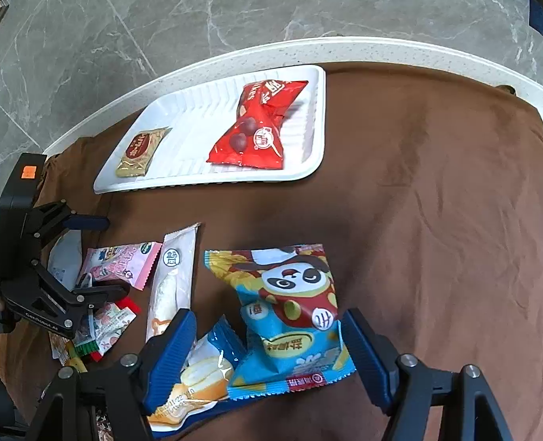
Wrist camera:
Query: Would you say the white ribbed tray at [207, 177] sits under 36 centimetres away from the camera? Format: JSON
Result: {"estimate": true}
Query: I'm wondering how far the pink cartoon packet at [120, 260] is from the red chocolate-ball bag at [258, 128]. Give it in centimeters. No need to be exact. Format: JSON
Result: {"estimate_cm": 18}
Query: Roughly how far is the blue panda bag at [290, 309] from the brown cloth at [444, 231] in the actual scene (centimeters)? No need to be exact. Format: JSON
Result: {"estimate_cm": 14}
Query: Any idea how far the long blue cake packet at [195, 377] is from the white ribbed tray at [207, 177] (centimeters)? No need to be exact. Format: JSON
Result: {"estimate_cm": 15}
